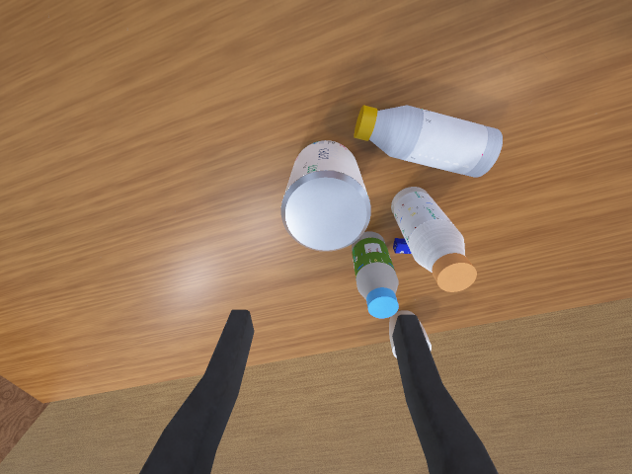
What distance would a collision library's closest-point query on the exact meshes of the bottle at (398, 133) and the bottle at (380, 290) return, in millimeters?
101
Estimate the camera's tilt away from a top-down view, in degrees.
31
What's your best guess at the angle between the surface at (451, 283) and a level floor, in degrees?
0
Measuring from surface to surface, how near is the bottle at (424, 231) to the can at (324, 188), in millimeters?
51
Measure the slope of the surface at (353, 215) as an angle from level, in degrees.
0
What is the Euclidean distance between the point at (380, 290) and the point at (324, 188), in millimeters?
124
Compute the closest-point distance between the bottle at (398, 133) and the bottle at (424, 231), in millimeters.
31
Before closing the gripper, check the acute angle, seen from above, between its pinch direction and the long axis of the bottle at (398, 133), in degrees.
13
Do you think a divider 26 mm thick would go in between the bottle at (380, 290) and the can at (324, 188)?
yes
